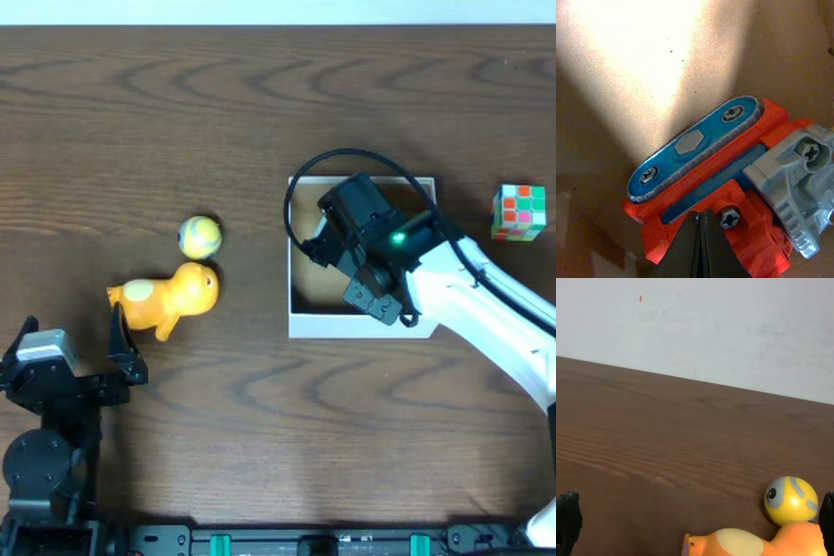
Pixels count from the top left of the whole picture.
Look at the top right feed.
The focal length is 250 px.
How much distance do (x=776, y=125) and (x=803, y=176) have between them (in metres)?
0.026

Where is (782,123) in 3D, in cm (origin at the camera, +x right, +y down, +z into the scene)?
(4.0, -0.7, 11.3)

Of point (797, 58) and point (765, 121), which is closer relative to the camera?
point (765, 121)

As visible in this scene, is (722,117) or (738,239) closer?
(738,239)

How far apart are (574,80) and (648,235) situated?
8.0cm

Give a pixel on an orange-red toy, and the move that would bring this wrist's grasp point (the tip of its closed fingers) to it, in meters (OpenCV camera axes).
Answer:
(708, 181), offset (0.005, -0.015, 0.017)

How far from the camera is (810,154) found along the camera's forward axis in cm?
10.0

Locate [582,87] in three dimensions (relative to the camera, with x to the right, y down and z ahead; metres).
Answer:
(-0.055, -0.025, 0.123)

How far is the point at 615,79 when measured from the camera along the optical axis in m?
0.126

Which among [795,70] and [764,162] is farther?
[795,70]

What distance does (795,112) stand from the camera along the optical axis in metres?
0.164

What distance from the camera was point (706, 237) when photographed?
73mm

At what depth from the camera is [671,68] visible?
132mm

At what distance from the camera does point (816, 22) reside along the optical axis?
0.145 metres

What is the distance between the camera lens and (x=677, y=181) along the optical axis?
4.61 inches

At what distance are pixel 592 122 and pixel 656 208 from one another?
56 millimetres

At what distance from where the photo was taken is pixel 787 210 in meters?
0.094

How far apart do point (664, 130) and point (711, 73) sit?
0.134ft
